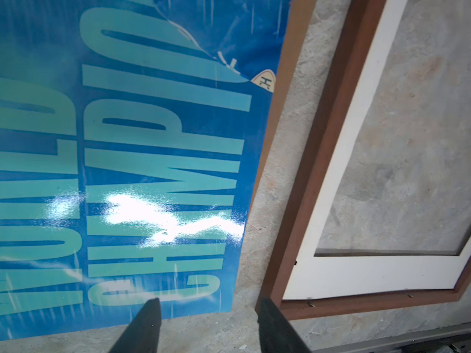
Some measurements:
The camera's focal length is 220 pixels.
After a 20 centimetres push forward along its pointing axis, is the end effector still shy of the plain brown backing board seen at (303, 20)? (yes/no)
no
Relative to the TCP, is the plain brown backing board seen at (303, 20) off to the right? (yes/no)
yes
